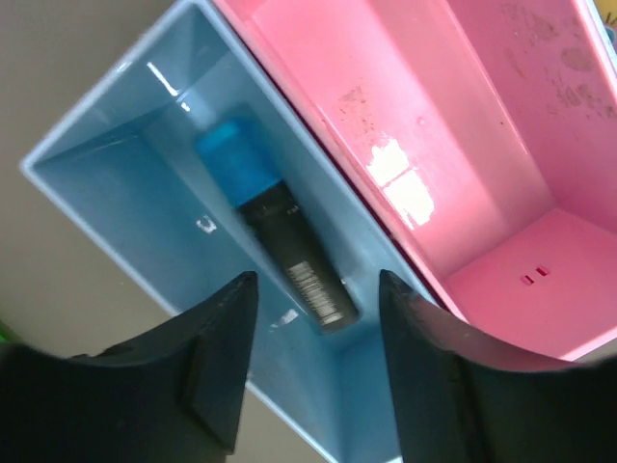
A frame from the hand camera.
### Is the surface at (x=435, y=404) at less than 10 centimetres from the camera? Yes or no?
Yes.

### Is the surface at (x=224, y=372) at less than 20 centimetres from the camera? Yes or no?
Yes.

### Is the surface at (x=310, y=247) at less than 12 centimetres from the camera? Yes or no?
No.

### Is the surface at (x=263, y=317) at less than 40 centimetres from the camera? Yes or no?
Yes.

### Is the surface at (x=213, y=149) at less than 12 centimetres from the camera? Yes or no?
No.

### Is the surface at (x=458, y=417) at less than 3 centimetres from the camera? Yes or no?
No.

